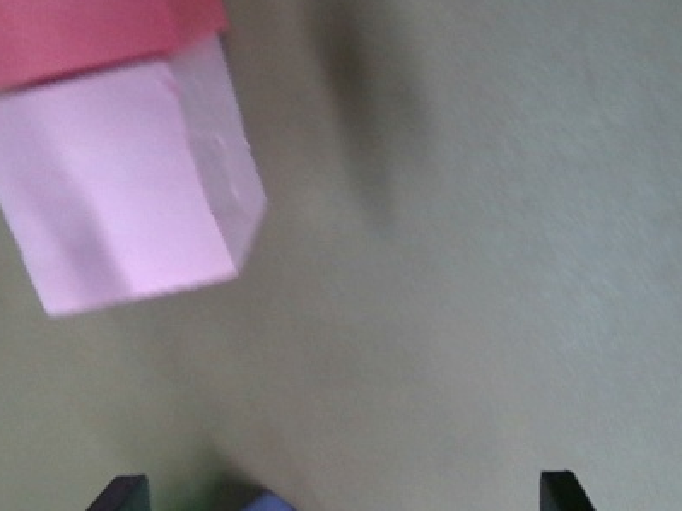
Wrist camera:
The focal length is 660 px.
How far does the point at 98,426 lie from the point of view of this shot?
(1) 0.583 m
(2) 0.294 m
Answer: 2
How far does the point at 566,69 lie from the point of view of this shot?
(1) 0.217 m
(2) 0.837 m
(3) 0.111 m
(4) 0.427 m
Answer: 1
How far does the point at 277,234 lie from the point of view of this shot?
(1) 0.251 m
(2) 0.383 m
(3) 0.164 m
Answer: 1
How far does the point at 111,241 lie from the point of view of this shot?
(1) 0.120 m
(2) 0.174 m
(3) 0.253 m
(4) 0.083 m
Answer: 2
